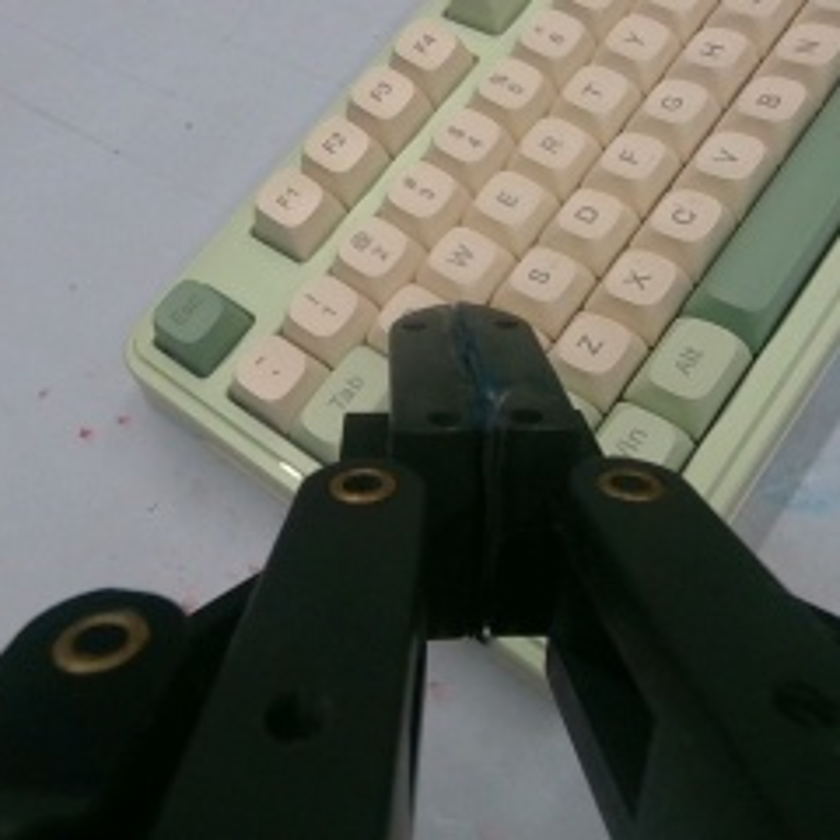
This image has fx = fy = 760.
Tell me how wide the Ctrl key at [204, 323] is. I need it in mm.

19

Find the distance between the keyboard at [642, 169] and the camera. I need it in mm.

175

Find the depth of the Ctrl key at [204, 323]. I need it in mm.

178

